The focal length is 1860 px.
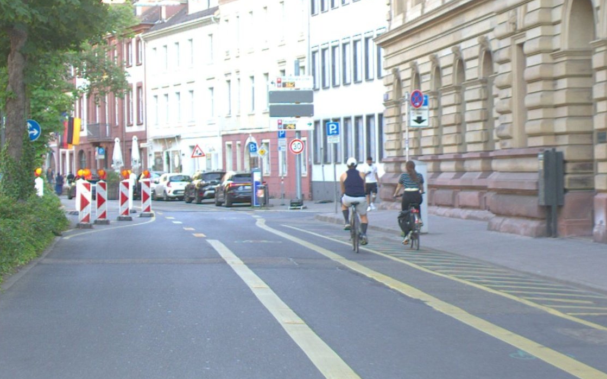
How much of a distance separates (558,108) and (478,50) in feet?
42.0

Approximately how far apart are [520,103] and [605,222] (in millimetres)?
5160

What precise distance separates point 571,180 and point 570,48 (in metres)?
2.76

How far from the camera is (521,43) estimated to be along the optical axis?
4001 cm

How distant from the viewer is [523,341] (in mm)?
16152

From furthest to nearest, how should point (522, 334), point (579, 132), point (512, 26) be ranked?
point (512, 26) > point (579, 132) > point (522, 334)

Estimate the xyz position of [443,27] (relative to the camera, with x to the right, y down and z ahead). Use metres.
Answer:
(4.11, -4.69, 54.34)

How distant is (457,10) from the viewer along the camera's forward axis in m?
51.3

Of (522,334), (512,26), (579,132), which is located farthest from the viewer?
(512,26)

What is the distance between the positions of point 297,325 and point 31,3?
13.6 meters

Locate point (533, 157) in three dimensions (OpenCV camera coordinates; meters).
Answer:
(4.80, -0.67, 38.68)

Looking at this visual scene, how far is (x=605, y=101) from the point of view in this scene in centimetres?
3561

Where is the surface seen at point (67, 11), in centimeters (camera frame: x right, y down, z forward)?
(-459, -343, 3628)

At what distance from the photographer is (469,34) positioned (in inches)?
1985

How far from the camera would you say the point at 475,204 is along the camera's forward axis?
49.3 meters

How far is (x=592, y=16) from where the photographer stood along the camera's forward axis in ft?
116

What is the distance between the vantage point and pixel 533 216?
38.3 meters

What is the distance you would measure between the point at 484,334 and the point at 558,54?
2056cm

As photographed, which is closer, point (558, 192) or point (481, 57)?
point (558, 192)

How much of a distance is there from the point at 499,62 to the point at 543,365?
33050 mm

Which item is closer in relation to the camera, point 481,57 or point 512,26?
point 512,26

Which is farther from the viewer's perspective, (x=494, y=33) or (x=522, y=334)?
(x=494, y=33)

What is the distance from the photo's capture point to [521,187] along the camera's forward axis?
39.9m
